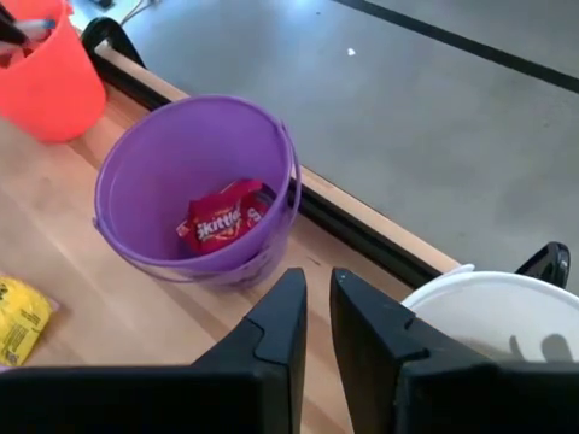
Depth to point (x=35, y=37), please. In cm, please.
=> I'd say 43.4 cm.
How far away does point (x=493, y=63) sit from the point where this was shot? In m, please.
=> Around 1.562 m.
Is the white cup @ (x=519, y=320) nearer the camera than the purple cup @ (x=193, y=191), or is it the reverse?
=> The white cup is closest.
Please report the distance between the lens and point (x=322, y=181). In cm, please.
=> I'd say 38.9 cm.
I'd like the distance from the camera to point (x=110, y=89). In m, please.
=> Maybe 0.509 m.
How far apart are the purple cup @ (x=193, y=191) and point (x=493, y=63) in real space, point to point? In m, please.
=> About 1.606 m apart.
